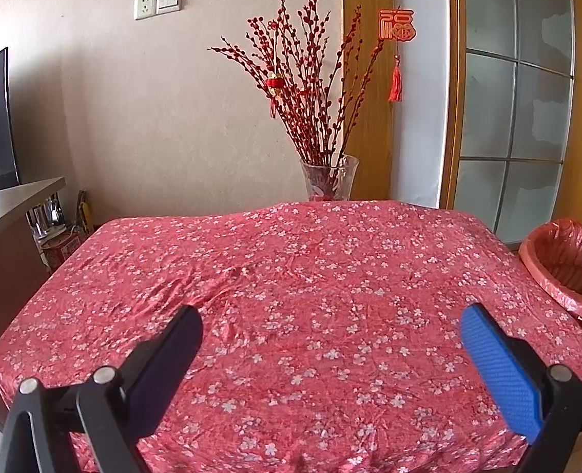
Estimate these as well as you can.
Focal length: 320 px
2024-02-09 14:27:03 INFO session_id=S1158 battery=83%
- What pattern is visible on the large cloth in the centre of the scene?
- The cloth bears a scattered pattern of small, pale flowers.
- Checking: how far is the point at 545,124 from my camera right now? Answer in centimeters.
- 117.1 centimetres
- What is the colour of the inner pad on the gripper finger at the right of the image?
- Bright blue
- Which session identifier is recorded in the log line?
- The recorded session identifier is S1158.
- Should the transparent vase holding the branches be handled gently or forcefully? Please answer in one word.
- Gently
- Does the counter seen at 284,297 lie farther from the camera than the point at 153,201? Reply YES or NO.
- NO
